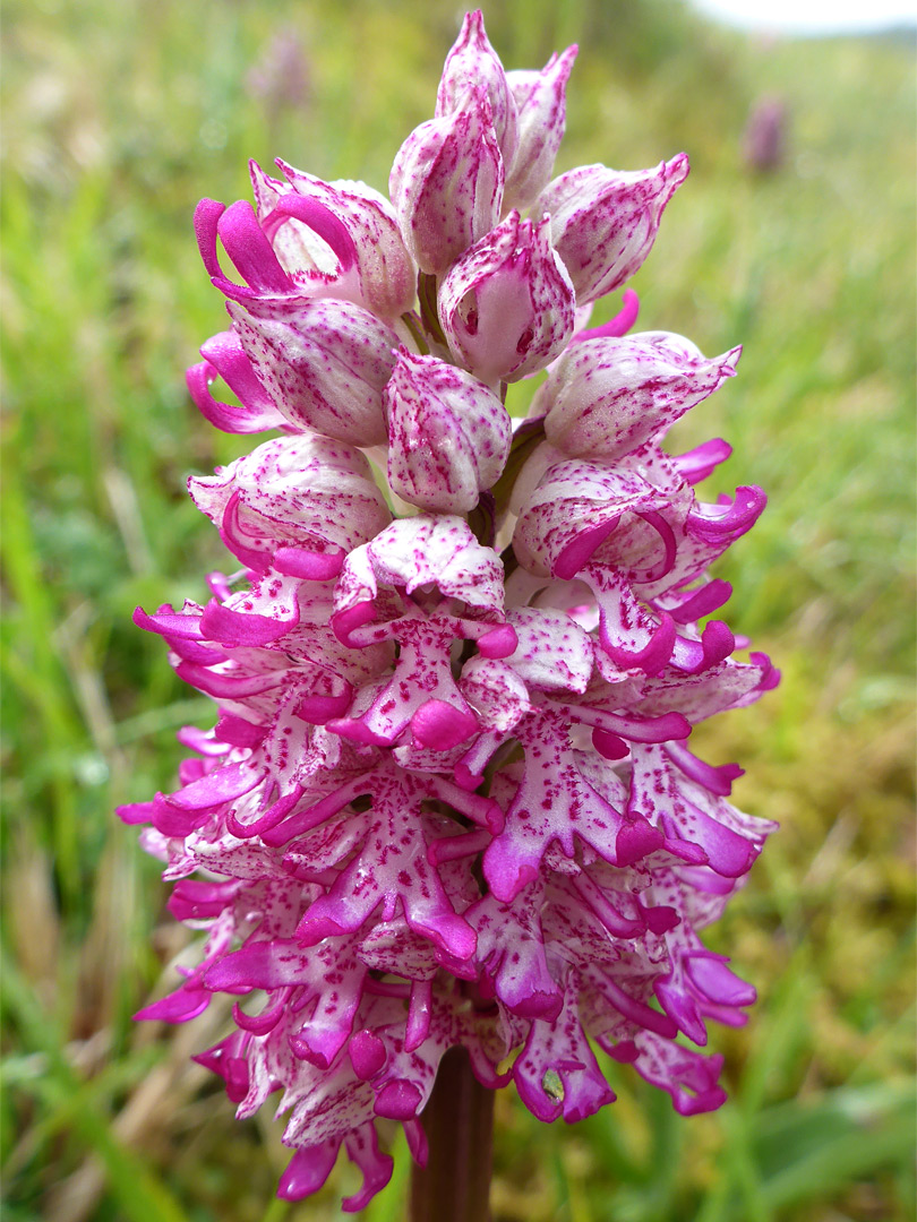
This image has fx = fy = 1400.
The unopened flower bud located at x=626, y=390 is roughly 7 mm across.
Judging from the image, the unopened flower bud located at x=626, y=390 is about 13 mm long.
